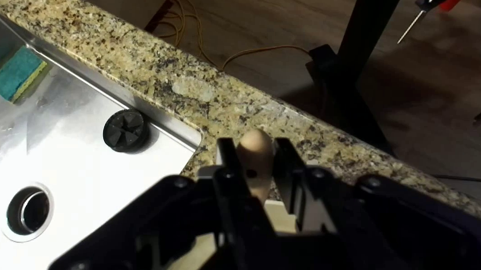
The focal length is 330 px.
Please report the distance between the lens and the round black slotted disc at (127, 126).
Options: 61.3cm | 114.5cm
61.3cm
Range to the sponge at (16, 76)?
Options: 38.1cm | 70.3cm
70.3cm
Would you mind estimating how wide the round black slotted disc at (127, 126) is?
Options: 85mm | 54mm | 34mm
85mm
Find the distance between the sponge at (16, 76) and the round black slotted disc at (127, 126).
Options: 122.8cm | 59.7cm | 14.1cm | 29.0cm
29.0cm
